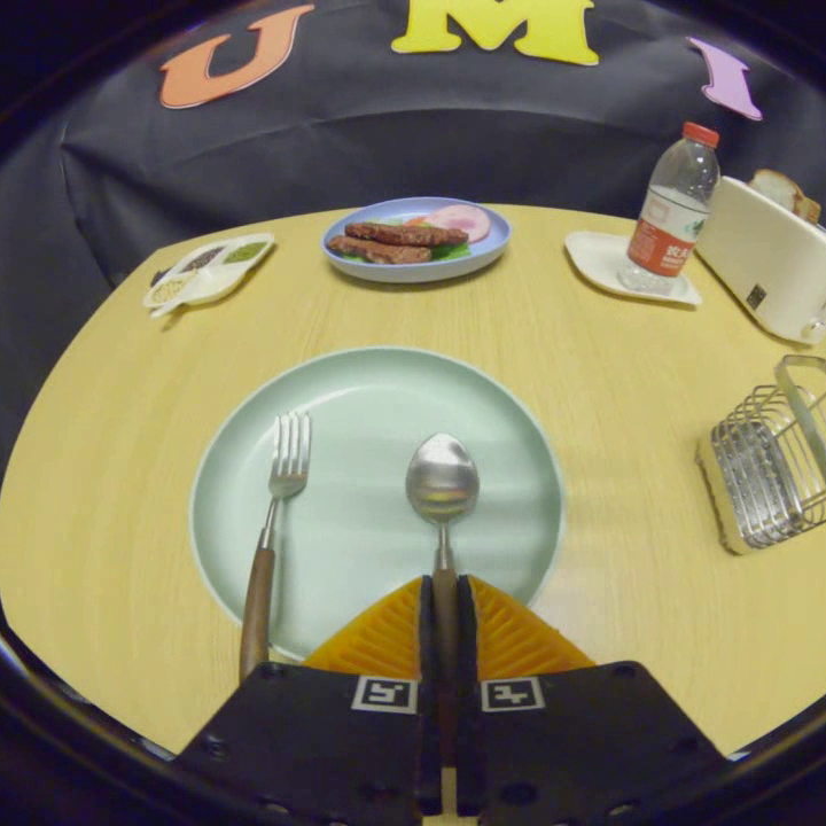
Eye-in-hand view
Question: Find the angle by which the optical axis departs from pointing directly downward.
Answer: 33°

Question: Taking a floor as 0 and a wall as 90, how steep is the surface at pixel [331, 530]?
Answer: 2°

